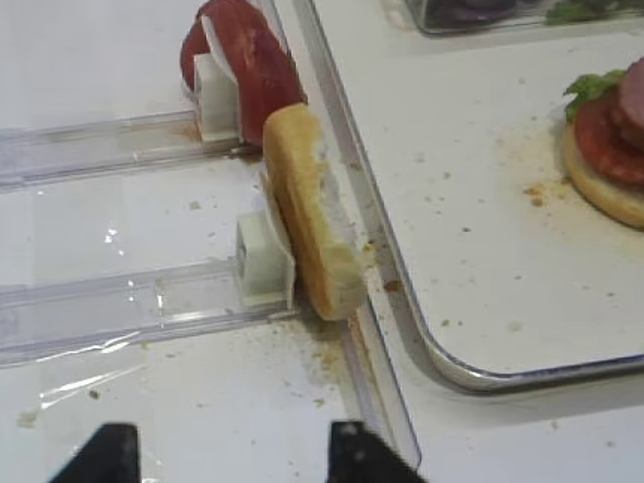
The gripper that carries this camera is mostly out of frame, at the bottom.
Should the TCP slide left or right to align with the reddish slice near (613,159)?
right
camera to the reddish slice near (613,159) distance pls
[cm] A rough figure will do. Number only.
34
